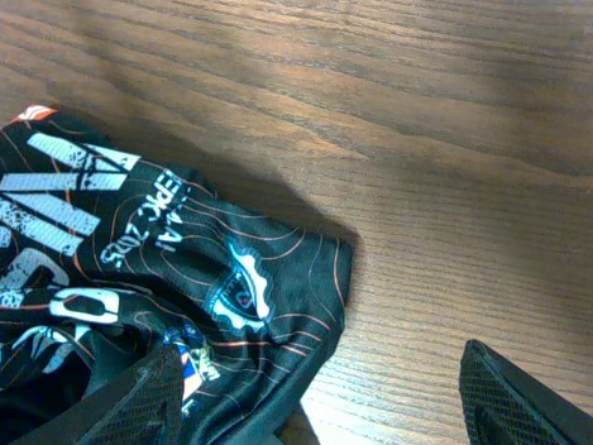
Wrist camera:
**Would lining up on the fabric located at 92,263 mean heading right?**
no

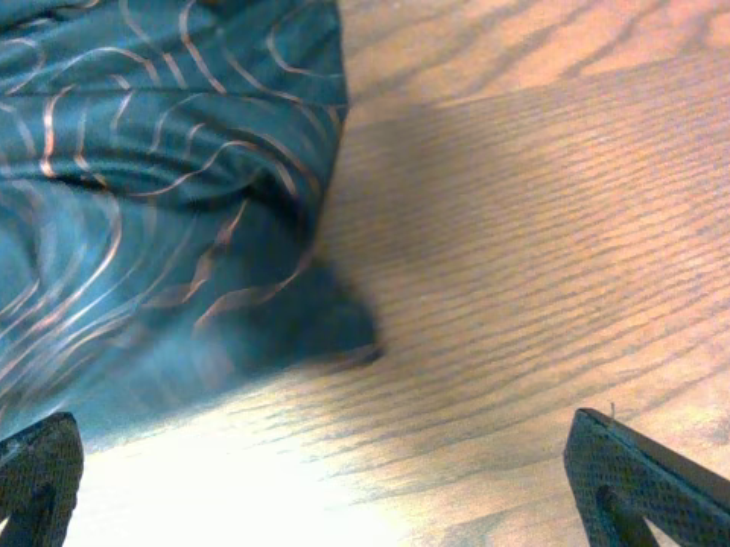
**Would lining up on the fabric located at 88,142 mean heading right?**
no

